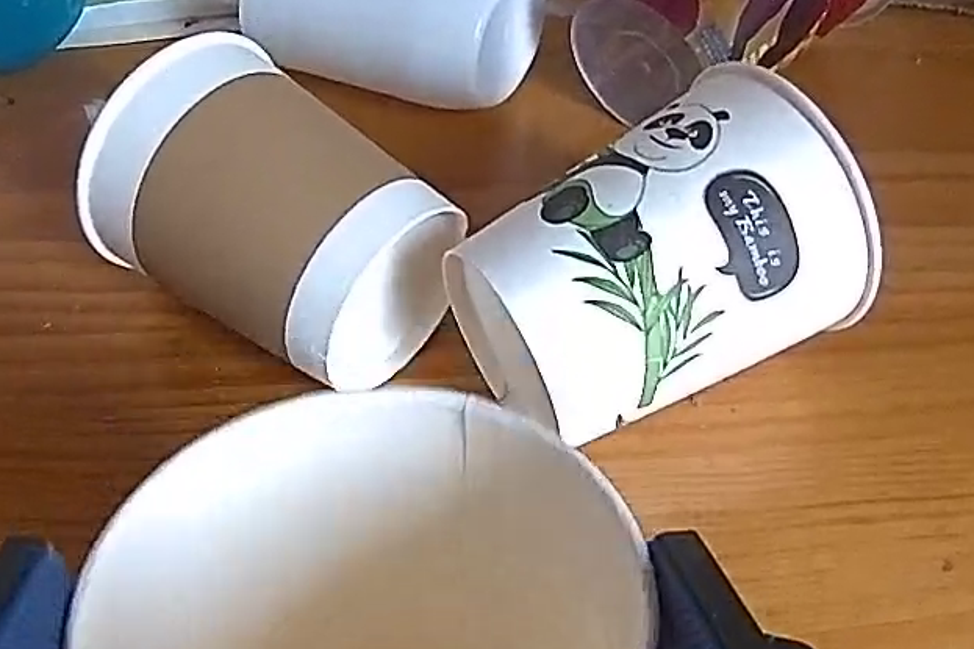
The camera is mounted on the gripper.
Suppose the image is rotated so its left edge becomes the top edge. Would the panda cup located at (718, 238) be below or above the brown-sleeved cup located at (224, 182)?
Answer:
Below
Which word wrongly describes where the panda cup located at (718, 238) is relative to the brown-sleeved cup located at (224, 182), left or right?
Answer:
Left
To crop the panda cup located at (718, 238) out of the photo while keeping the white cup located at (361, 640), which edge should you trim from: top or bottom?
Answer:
Top
